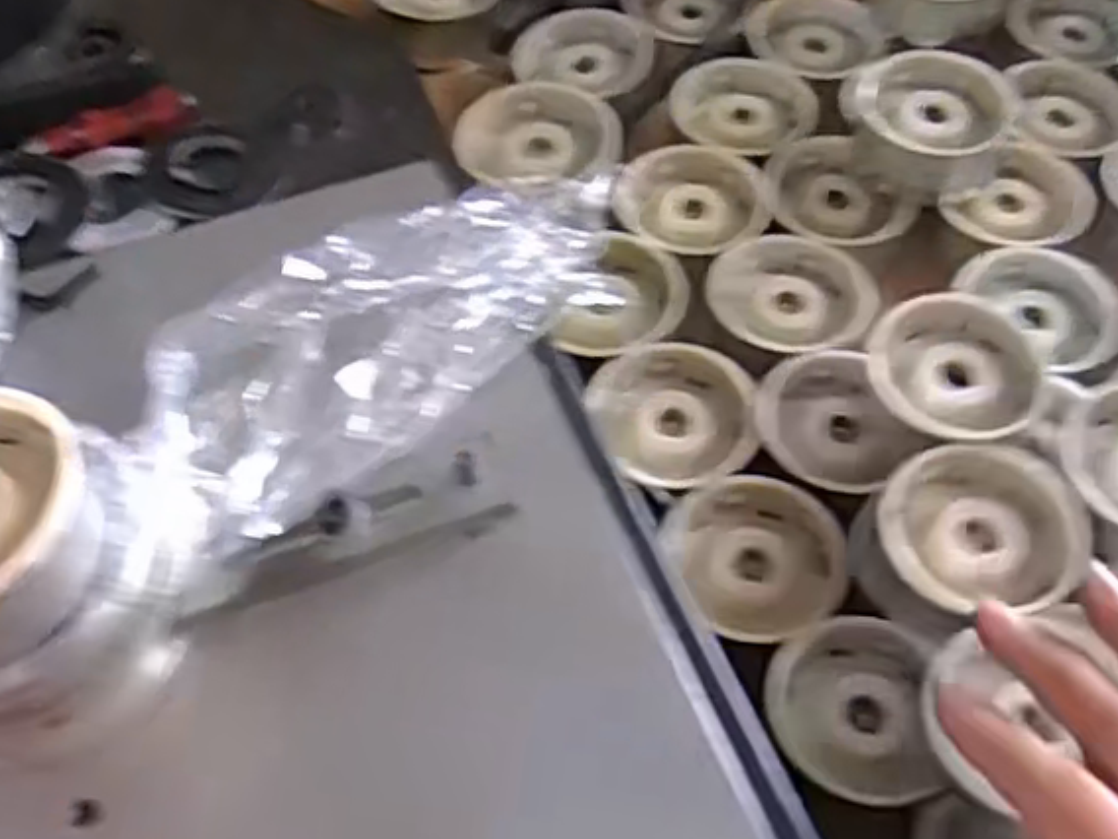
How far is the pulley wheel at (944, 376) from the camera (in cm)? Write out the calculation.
Opposite edges: (866, 367), (1044, 367)
Physical span ≈ 7.0 cm
Span in pixels = 1044 - 866 = 178 px
Focal length ≈ 1230 px
Distance from the camera = focal length · physical span / span in pixels = 1230 · 7.0 / 178 = 48.4 cm
